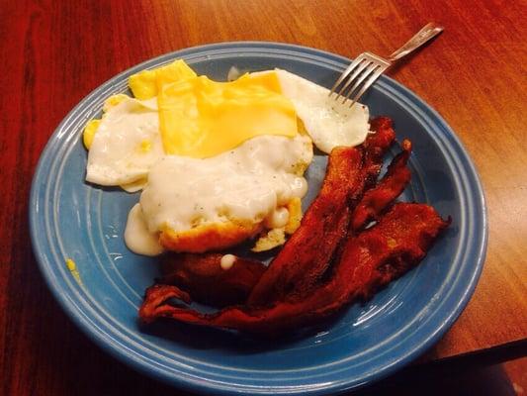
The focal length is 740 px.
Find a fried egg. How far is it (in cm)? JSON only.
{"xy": [216, 155], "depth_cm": 42.7}
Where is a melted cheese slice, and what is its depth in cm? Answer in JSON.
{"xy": [221, 114], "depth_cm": 44.0}
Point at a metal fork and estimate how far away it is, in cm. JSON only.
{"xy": [377, 66], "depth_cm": 47.0}
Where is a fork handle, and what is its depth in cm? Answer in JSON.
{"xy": [417, 41], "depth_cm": 50.9}
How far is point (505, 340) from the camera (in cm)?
36.7
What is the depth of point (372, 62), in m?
0.473
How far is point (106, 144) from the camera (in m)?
0.436
